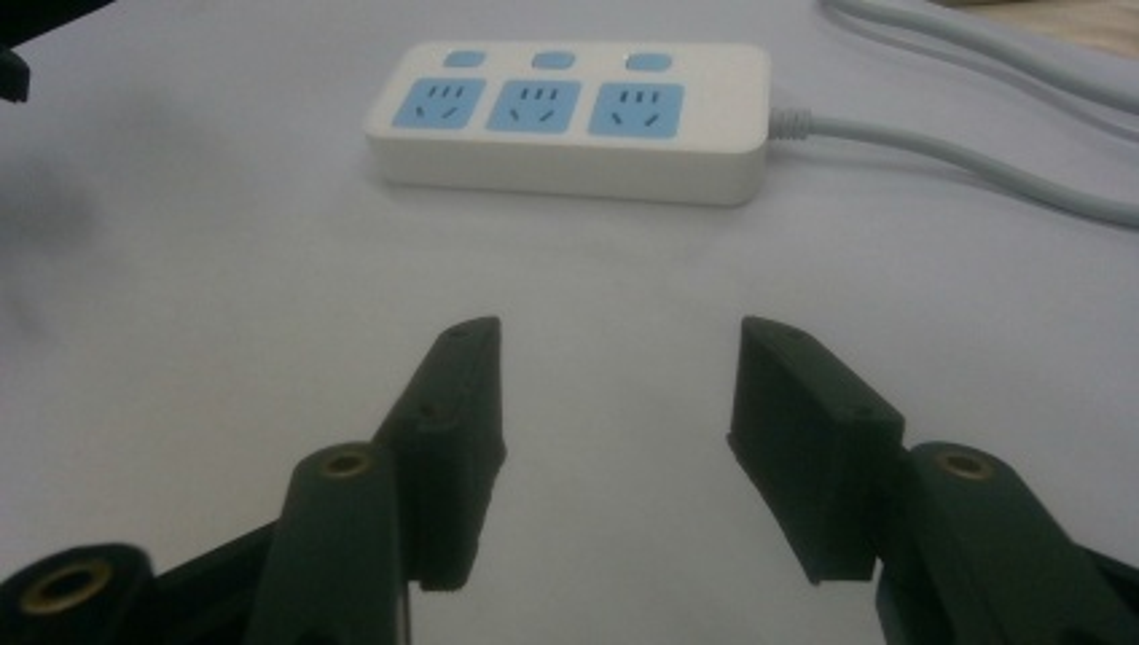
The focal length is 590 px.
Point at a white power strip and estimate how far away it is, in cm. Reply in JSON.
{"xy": [613, 119], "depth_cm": 23.1}
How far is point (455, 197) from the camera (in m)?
0.259
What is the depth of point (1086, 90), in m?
0.251
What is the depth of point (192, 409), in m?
0.213
